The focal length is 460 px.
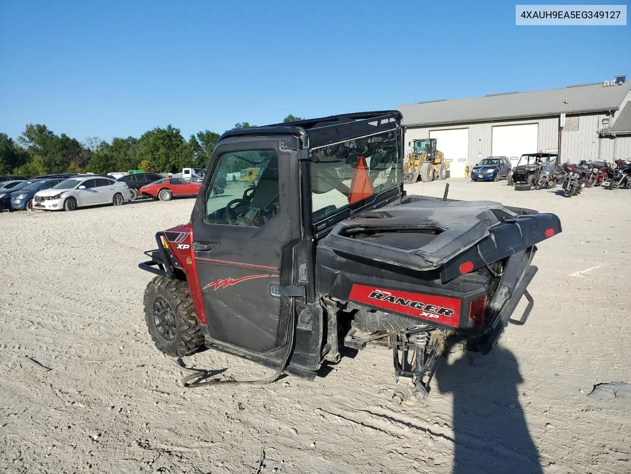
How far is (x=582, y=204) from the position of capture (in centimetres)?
1566

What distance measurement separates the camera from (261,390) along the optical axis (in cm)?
385

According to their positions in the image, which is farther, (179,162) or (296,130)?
(179,162)

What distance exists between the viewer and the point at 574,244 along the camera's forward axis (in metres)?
8.97

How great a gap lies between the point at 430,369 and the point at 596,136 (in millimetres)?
36720

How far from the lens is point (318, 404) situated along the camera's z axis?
142 inches

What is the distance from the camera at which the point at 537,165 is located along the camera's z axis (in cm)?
2283

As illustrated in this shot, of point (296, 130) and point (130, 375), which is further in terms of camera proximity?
point (130, 375)

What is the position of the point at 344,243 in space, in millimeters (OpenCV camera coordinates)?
(189, 43, 2967)

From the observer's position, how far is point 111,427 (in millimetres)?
3373

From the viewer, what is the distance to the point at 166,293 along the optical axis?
4387 millimetres

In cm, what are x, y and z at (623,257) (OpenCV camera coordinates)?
(511, 34, 763)

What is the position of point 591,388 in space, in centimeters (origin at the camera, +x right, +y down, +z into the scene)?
(218, 119, 362)

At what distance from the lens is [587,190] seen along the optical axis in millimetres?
21094

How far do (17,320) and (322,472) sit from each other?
4618mm

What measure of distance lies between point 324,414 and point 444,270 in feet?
5.16

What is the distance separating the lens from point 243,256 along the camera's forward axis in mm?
3547

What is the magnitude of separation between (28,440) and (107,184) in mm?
20286

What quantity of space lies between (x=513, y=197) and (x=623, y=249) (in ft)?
36.3

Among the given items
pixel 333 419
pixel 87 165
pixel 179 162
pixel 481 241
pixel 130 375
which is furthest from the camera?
pixel 87 165

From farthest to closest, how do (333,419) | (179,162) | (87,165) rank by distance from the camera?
(87,165)
(179,162)
(333,419)

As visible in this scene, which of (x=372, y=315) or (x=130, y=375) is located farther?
(x=130, y=375)

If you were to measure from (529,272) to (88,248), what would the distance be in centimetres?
937
